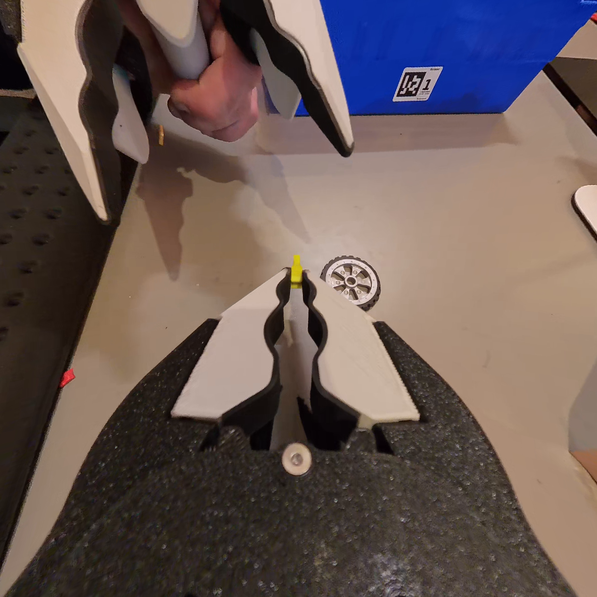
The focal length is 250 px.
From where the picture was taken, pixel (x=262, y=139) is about 10in away.
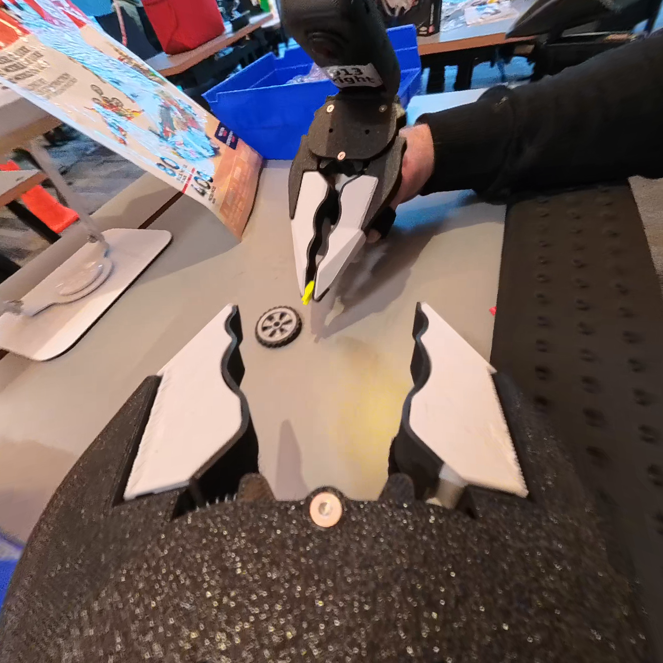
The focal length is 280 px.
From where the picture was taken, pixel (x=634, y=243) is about 9in away.
